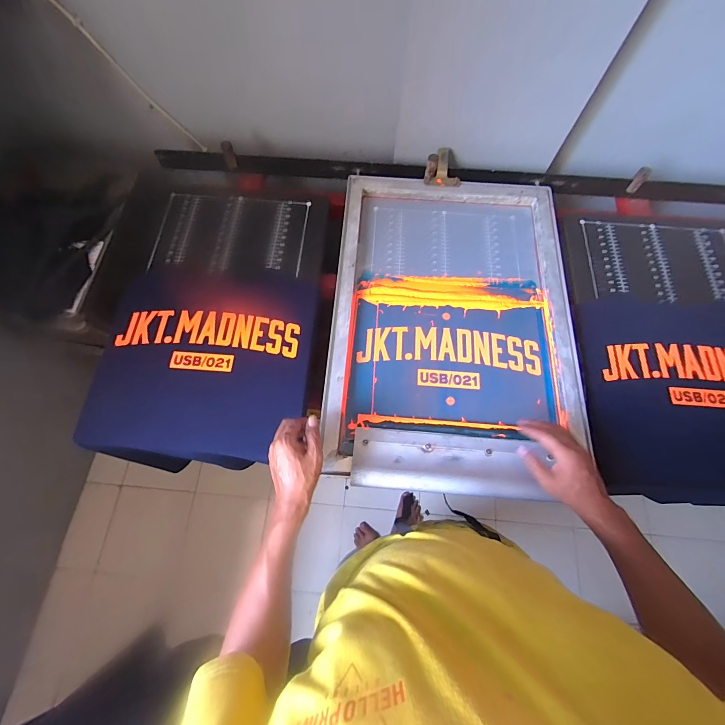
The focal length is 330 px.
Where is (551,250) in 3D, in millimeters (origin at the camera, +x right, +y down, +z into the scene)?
(394, -234, 688)

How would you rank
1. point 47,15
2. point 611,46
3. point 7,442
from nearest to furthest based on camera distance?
point 611,46
point 47,15
point 7,442

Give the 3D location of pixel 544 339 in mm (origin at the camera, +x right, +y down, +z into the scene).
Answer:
(362, -45, 656)

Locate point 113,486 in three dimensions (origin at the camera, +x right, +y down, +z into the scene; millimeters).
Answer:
(-956, 476, 1270)

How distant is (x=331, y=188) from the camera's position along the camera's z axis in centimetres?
84.5

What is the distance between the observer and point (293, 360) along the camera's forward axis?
2.093ft

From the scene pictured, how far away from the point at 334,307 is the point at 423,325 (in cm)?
18.2

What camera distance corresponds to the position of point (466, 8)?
636 mm

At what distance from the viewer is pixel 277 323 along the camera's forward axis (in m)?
0.663

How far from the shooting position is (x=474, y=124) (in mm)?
769

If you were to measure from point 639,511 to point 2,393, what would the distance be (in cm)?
228.1

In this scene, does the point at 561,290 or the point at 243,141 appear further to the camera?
the point at 243,141

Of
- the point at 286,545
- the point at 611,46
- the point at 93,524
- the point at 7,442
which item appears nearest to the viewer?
the point at 286,545

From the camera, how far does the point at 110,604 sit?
1.145 metres

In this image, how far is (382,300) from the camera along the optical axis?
0.682 meters

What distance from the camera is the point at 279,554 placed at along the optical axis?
15.97 inches

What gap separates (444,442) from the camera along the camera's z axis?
21.94 inches

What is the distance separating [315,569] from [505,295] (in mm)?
1084

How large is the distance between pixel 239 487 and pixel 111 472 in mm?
493

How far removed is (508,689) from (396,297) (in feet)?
1.920

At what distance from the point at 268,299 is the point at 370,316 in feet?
0.707

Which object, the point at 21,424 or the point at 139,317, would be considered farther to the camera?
the point at 21,424
